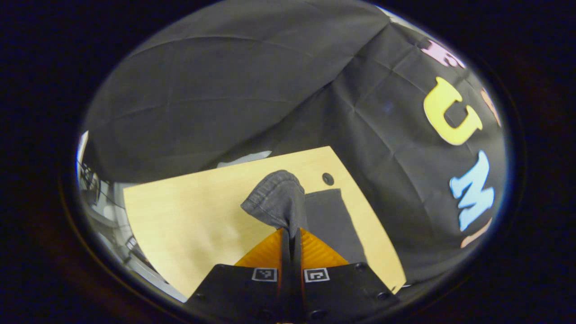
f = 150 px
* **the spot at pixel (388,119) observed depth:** 53.8 centimetres
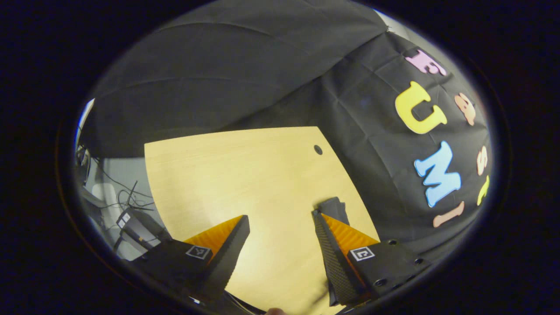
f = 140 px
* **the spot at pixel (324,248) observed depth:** 9.2 centimetres
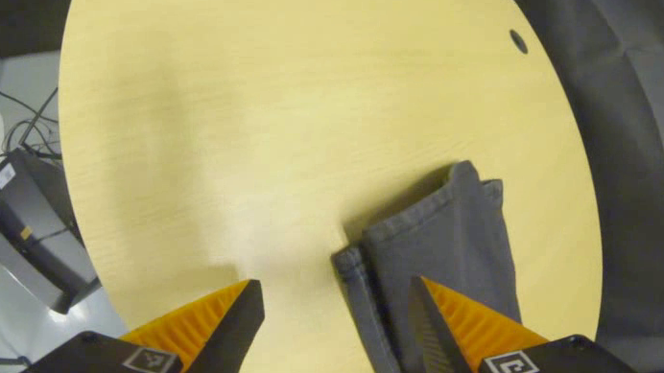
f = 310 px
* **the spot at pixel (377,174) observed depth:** 24.4 centimetres
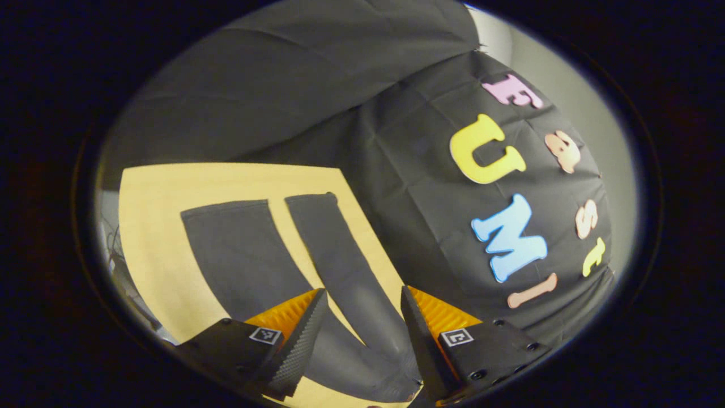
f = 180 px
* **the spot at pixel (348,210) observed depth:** 73.6 centimetres
